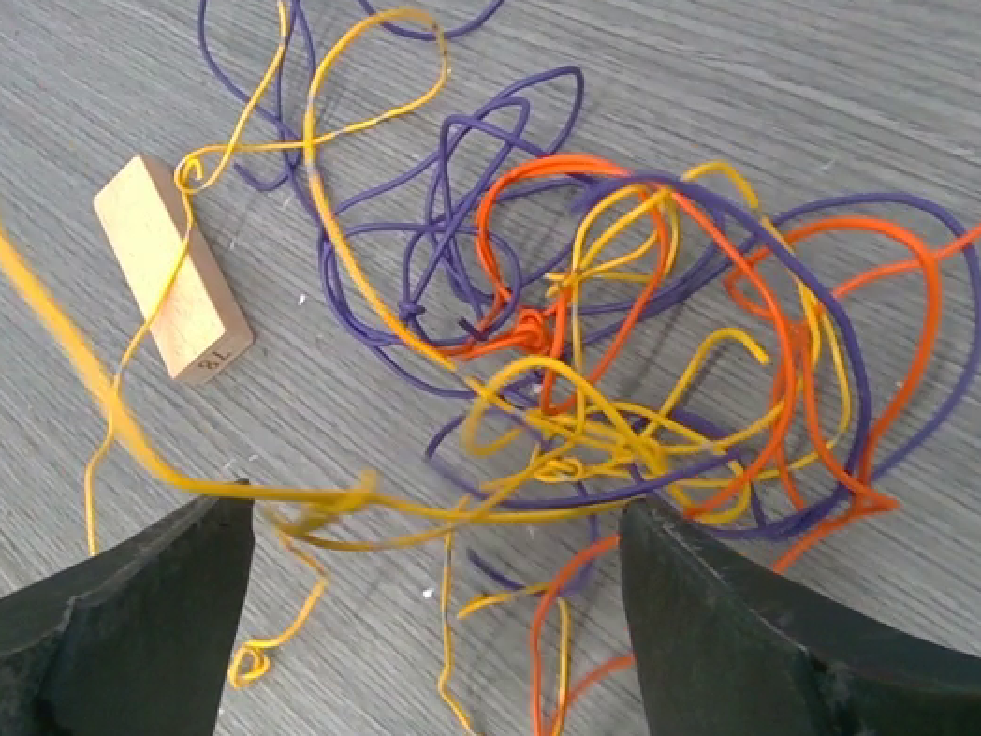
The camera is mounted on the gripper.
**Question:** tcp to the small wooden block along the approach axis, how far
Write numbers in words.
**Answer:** Nine centimetres.

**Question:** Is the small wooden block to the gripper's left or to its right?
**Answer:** Left.

